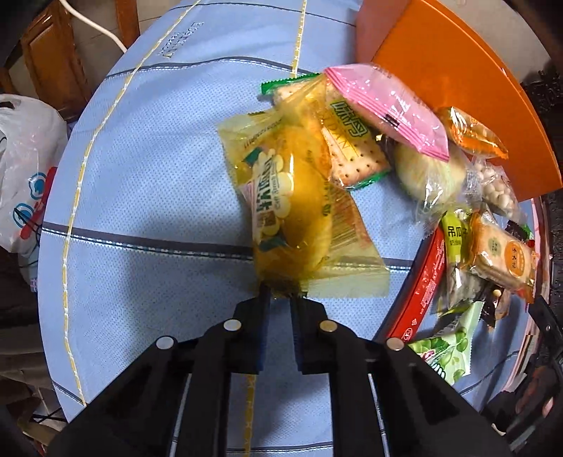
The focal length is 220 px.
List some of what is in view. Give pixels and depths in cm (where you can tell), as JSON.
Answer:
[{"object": "pink packet", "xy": [387, 109], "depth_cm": 8.9}, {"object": "cracker packet", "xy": [352, 148], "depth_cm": 12.7}, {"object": "wooden chair", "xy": [46, 53]}, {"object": "yellow snack packet", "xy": [292, 197], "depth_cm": 8.6}, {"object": "white plastic bag", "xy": [25, 176]}]

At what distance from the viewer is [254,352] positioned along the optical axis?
67 mm

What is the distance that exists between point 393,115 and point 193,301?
15.6cm

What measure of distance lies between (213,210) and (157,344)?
0.086m

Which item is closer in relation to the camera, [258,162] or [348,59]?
[258,162]

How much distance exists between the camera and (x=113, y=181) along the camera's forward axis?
0.121 metres

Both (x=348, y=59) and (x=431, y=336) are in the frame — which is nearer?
(x=431, y=336)

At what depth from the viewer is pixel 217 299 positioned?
0.404 ft

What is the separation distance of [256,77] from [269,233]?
5.48 inches

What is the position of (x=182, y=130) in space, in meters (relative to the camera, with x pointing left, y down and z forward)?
(0.069, -0.074, 0.132)

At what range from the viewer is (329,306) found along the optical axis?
13.2 cm

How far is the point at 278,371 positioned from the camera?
0.401 ft

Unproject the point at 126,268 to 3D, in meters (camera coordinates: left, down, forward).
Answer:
(0.101, 0.024, 0.116)

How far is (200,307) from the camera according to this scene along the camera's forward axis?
0.397ft

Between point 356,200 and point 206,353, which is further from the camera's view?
point 356,200

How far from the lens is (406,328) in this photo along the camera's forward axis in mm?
123

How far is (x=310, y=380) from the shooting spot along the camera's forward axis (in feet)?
0.406

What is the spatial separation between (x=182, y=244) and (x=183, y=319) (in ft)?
0.154
